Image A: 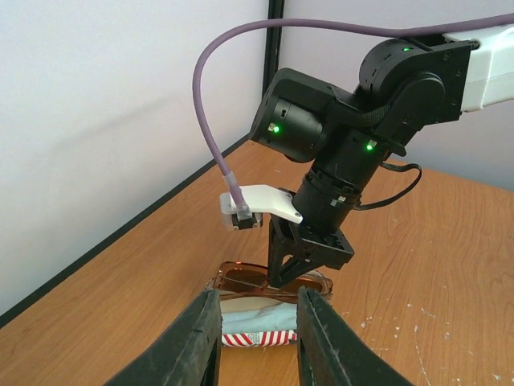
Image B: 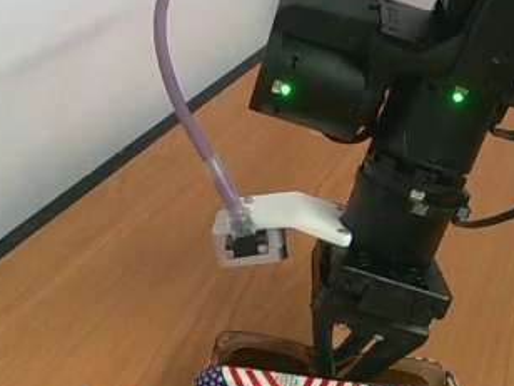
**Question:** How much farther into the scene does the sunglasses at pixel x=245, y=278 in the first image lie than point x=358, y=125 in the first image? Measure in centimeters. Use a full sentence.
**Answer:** The range offset of the sunglasses at pixel x=245, y=278 in the first image beyond point x=358, y=125 in the first image is 9.5 cm.

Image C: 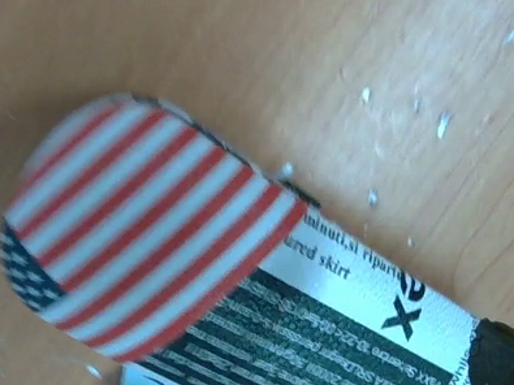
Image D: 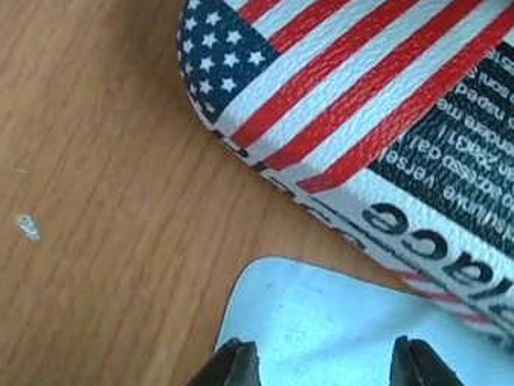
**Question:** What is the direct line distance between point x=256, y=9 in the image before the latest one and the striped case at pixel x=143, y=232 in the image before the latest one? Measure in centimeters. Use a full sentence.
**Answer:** The estimated distance from the striped case at pixel x=143, y=232 in the image before the latest one to point x=256, y=9 in the image before the latest one is 6.6 cm.

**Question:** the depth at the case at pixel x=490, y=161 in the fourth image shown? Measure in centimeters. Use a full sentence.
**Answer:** Along the camera's viewing axis, the case at pixel x=490, y=161 in the fourth image shown is 10.1 cm out.

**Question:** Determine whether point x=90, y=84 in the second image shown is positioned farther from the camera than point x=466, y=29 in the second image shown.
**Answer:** yes

